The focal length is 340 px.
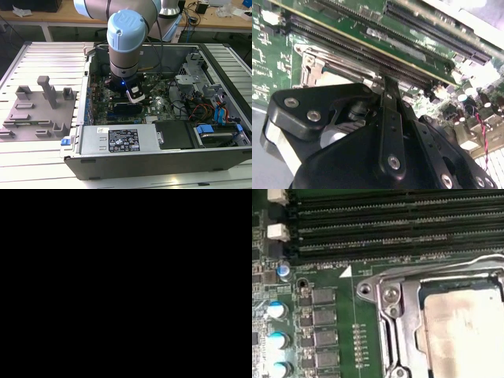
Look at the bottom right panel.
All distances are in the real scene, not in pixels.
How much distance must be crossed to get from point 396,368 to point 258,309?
0.250 ft

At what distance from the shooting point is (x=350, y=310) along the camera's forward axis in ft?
0.583

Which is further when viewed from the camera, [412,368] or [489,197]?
[489,197]

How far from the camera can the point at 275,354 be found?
6.76 inches

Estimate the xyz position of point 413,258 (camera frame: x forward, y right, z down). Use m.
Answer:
(0.184, 0.019, -0.013)

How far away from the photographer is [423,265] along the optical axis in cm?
18.2

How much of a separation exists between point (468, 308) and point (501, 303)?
0.058 ft

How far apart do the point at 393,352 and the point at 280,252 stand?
0.073 metres

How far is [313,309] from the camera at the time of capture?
6.92 inches

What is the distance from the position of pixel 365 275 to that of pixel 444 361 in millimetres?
59

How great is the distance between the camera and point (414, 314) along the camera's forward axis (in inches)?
6.76

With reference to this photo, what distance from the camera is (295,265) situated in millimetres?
181

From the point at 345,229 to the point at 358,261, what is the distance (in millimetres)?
19

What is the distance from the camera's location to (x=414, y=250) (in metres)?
0.185

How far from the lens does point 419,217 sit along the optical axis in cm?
18.8

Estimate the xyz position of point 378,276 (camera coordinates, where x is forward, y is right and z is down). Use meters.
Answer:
(0.179, 0.000, -0.004)

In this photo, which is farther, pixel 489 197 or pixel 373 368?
pixel 489 197

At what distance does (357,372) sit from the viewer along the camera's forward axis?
17.1 centimetres

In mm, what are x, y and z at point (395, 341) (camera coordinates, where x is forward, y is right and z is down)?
(171, 8, 28)

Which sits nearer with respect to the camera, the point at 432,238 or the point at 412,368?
the point at 412,368
